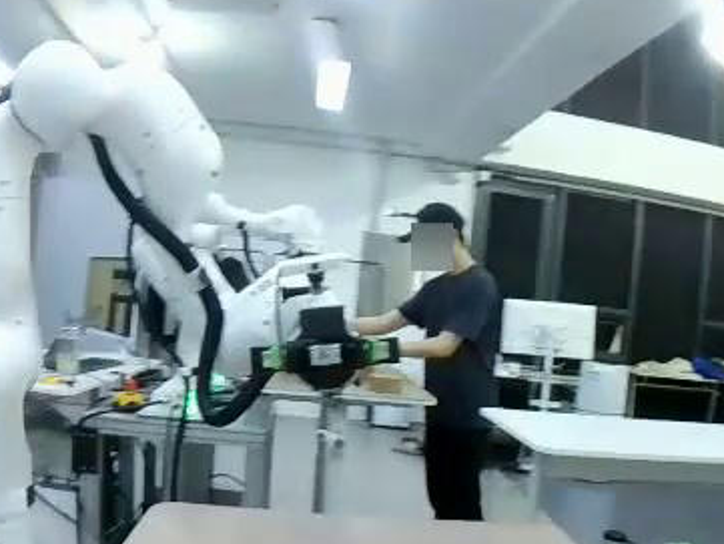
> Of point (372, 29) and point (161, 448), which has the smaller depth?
Point (161, 448).
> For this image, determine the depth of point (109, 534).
7.2 feet.
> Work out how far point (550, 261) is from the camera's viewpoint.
19.8 feet.
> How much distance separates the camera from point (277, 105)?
17.5 feet.
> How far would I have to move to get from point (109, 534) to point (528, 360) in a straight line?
12.1 feet.
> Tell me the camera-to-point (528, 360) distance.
17.1 feet.
